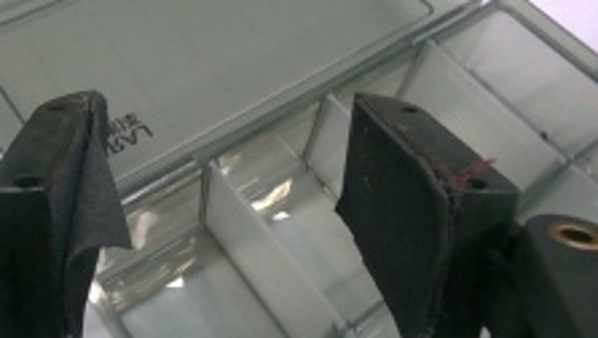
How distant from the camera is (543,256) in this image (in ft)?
0.25

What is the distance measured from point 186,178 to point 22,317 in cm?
9.9

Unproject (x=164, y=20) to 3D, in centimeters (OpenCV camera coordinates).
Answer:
(-6.2, -6.8, 26.2)

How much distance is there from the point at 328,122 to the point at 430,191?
0.12 m

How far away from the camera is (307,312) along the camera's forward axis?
0.17m

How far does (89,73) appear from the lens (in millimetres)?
237

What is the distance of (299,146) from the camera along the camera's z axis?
22.0cm

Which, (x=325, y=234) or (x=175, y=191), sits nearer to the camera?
(x=175, y=191)

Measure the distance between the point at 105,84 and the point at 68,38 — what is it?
32mm

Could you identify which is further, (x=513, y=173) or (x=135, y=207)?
(x=513, y=173)

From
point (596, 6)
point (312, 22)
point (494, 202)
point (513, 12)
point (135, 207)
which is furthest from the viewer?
point (596, 6)

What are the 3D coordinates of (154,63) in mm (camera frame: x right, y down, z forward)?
(-63, -46, 247)

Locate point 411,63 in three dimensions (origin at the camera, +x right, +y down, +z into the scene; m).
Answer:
(0.041, -0.040, 0.230)

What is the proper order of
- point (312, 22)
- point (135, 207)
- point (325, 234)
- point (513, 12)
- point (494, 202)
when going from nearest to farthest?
point (494, 202)
point (135, 207)
point (325, 234)
point (513, 12)
point (312, 22)

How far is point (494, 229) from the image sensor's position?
86 millimetres

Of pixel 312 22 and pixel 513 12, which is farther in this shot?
pixel 312 22

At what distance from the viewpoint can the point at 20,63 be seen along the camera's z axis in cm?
23.1

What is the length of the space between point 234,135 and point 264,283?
49 millimetres

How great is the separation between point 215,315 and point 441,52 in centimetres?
12.3

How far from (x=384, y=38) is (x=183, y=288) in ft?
0.50

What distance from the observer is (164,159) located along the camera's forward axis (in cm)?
19.6

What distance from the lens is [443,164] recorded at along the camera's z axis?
9.1 cm

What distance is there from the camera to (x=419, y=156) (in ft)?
0.30
